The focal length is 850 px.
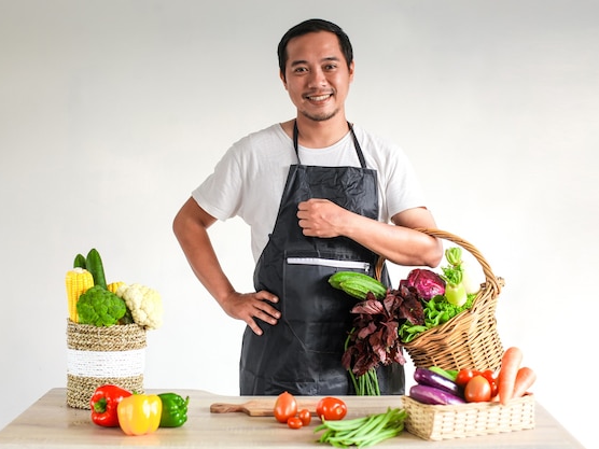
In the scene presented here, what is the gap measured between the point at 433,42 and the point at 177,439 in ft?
11.2

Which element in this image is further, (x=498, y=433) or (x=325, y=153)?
(x=325, y=153)

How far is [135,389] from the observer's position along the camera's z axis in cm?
242

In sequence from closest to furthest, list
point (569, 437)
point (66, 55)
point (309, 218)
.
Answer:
point (569, 437) < point (309, 218) < point (66, 55)

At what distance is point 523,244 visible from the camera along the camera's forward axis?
4.94 m

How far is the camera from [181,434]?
216cm

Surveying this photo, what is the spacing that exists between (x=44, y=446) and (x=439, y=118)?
340 cm

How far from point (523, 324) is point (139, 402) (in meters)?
3.28

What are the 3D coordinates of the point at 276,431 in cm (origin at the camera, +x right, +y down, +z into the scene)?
(-6, 54, 220)

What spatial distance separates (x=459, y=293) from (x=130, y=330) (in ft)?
3.23

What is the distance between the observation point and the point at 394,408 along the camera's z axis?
2432mm

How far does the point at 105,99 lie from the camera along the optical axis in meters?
4.87

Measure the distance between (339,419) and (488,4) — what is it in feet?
10.9

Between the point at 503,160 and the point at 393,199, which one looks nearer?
the point at 393,199

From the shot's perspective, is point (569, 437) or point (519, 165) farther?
point (519, 165)

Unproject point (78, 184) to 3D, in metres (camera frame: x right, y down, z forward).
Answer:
(-1.27, -0.23, 4.86)

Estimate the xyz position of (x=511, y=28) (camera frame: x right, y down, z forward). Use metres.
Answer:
(1.22, -1.13, 4.92)

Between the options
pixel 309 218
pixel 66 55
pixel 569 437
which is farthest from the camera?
pixel 66 55

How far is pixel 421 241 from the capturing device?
9.59 ft

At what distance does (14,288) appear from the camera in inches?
191

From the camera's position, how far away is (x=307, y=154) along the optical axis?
3.10 meters

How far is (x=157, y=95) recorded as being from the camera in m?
4.87

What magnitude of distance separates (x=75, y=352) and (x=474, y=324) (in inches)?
46.5
